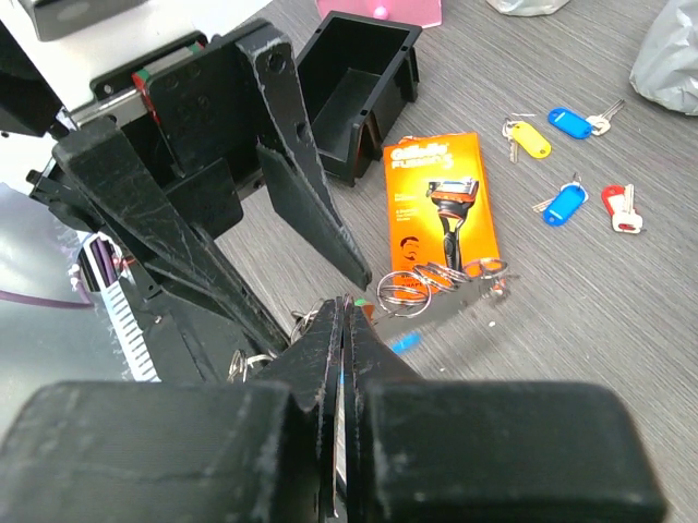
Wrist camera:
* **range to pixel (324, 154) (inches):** 17.9
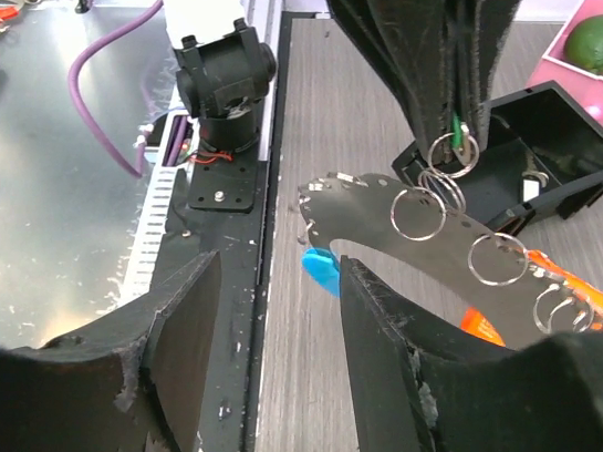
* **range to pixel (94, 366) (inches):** 2.1
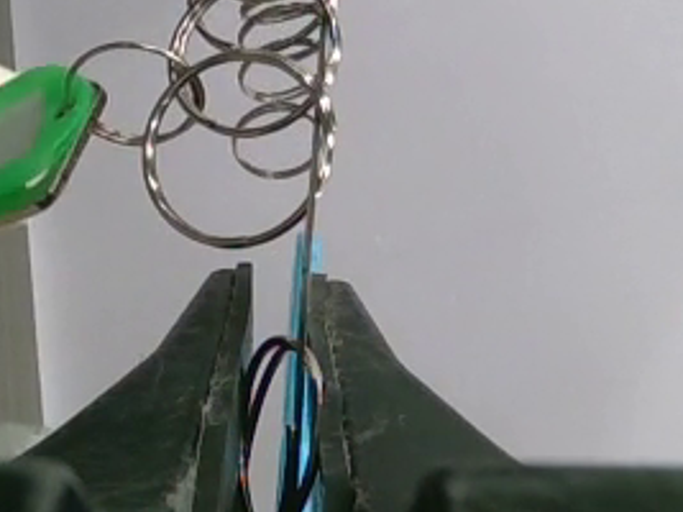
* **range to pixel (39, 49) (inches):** 35.2
